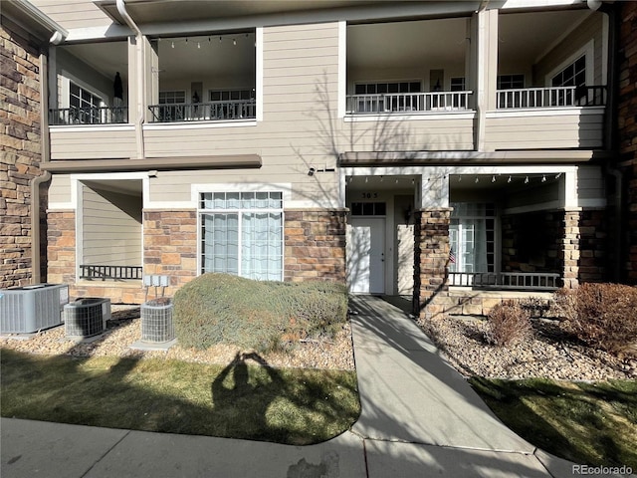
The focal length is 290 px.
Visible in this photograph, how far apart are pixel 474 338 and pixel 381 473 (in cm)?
354

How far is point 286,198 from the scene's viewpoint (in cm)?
644

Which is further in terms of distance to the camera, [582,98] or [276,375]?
[582,98]

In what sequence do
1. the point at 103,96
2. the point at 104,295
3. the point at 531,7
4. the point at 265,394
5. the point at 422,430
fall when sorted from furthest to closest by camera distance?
the point at 103,96 > the point at 104,295 > the point at 531,7 > the point at 265,394 > the point at 422,430

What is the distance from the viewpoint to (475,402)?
325 centimetres

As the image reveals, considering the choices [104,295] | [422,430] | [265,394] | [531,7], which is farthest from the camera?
[104,295]

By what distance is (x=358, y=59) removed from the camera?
7648 millimetres

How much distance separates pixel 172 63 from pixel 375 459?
976cm

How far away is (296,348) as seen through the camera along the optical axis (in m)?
4.52

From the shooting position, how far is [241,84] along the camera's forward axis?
8469mm

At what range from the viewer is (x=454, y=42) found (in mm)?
7160

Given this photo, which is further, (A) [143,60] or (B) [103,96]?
(B) [103,96]

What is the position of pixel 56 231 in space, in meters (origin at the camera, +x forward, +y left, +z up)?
(7.02, 6.28, 0.18)

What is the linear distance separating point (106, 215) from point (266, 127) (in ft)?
16.9

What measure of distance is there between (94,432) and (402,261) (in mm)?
7495

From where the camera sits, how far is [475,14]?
5.95 m

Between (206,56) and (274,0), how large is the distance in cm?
265

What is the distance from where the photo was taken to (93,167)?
679 cm

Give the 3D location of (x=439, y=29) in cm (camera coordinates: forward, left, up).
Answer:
(670, -276, 479)

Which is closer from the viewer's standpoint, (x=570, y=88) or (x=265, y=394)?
(x=265, y=394)

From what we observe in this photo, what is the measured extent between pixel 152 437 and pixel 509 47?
1026 centimetres

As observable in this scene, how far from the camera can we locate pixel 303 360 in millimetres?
4203

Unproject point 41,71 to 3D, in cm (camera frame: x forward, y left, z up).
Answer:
(677, 640, 387)
